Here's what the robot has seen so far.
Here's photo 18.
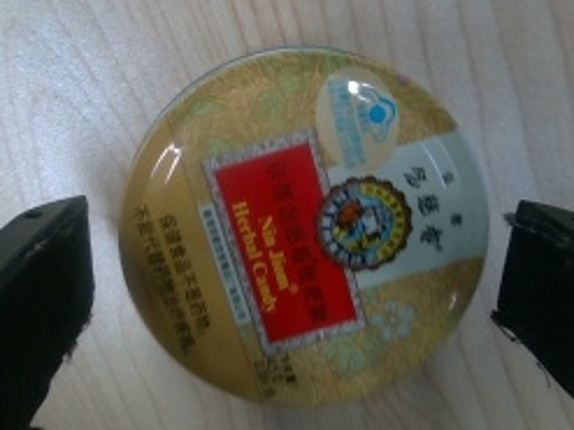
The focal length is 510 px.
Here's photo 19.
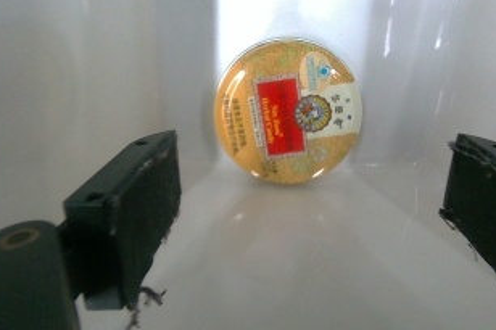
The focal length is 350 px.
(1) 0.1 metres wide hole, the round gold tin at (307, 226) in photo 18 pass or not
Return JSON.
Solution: {"answer": true}
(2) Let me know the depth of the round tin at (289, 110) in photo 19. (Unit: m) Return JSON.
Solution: {"answer_m": 0.162}
